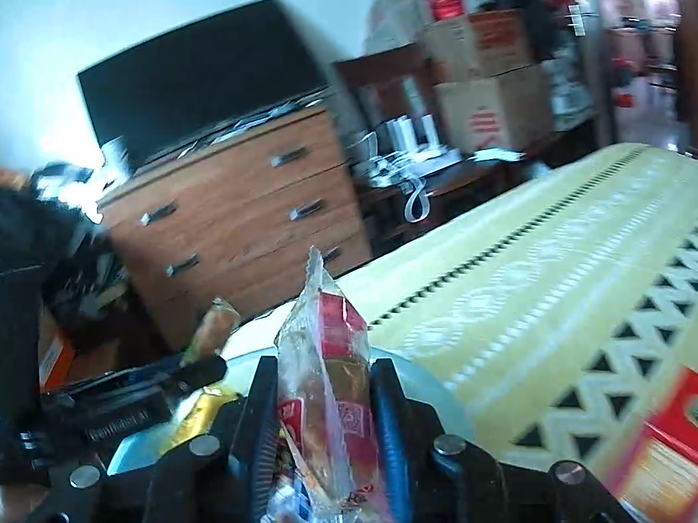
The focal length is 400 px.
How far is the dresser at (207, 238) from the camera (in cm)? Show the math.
True size ≈ 76.0 cm
Opposite edges: (130, 274), (349, 174)
Size in the image = √((349 - 130)² + (274 - 174)²) = 241 px
Depth = focal length · true size / size in the image = 400 · 76.0 / 241 = 126.1 cm
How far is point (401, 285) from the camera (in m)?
0.694
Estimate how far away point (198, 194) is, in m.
1.122
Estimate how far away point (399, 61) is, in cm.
156.6
